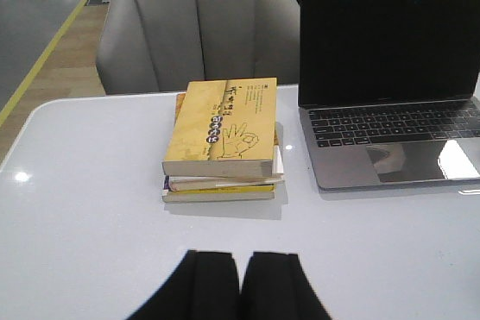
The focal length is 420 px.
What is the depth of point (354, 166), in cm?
60.8
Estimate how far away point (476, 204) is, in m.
0.554
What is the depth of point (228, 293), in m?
0.096
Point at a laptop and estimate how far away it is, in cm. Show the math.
Pixel: (392, 116)
Endpoints: (298, 96), (475, 85)
Size in pixels = sqrt((475 - 298)**2 + (96 - 85)**2) = 177 px
Physical size ~ 29.9 cm
Depth = focal length * physical size / size in pixels = 420 * 29.9 / 177 = 70.9 cm
